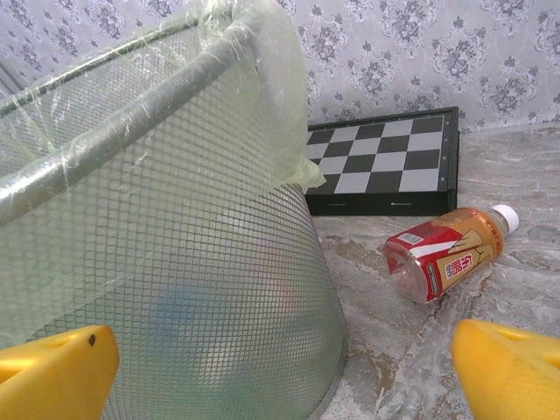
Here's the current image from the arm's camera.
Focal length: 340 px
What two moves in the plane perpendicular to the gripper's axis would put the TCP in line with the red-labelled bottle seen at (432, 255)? To center the red-labelled bottle seen at (432, 255) on the tool axis, the gripper moves 128 mm right and 86 mm down.
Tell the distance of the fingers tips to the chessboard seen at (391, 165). The separation between the fingertips and the chessboard seen at (391, 165) measures 380 mm.
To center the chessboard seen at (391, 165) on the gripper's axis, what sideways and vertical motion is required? In the tool frame, pointing the fingers straight at the chessboard seen at (391, 165) calls for a shift of 141 mm right and 62 mm down.
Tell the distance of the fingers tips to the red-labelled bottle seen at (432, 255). The separation between the fingertips and the red-labelled bottle seen at (432, 255) measures 232 mm.
